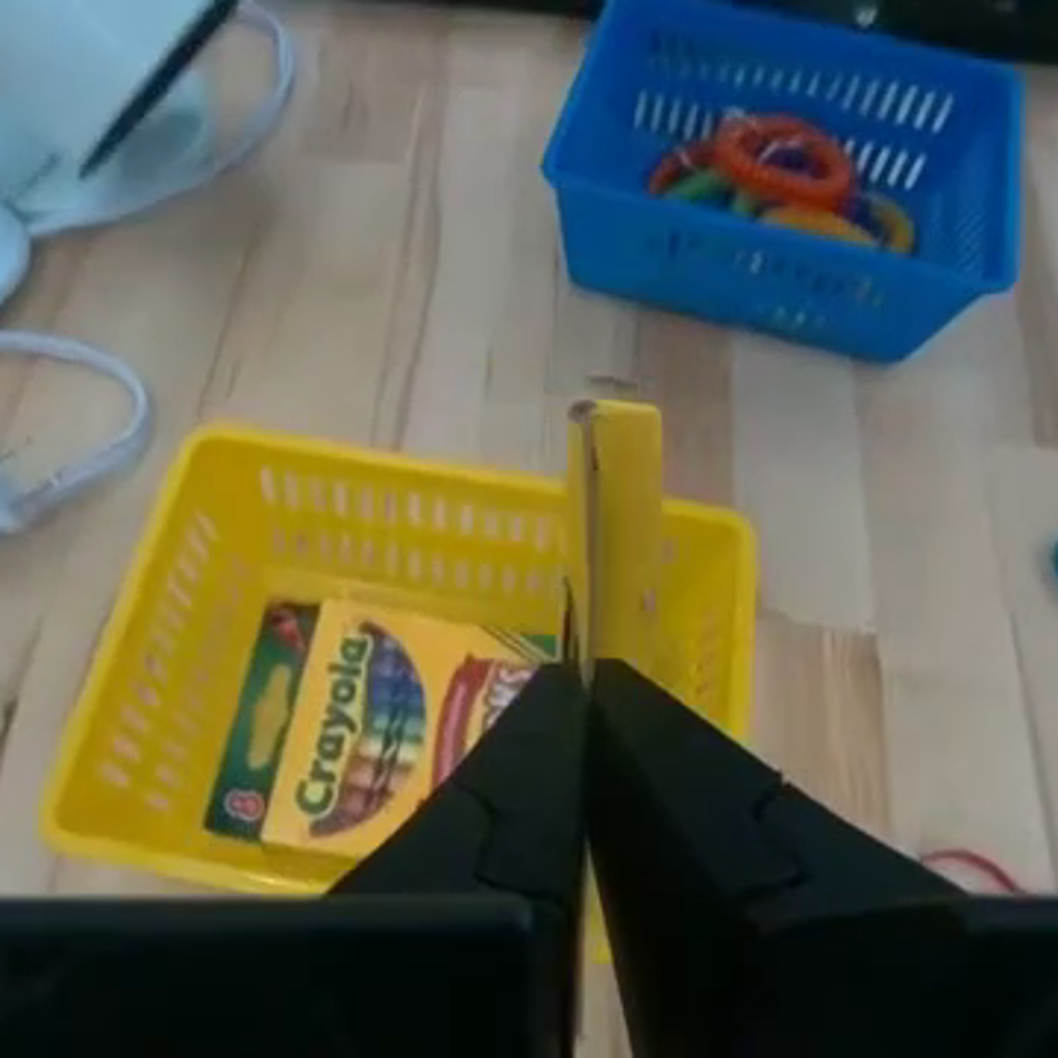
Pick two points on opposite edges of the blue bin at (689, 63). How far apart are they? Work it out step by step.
Physical size ≈ 15.4 cm
Opposite edges: (559, 122), (1019, 233)
Size in the image = √((1019 − 559)² + (233 − 122)²) = 473 px
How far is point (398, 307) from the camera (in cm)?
35.2
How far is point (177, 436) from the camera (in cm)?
32.0
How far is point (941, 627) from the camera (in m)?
0.299
